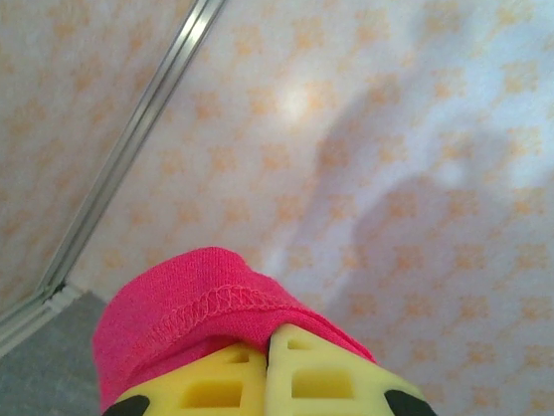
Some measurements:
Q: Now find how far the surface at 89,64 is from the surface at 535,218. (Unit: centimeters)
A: Best guess: 67.2 cm.
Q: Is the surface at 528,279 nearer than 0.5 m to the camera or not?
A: No.
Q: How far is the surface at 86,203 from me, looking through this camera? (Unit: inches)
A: About 27.5 in.
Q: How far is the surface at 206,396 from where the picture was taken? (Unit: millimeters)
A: Depth: 72 mm.
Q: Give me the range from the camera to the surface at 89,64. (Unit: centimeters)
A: 43.9 cm, roughly.
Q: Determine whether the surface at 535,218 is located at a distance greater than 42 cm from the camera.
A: Yes.
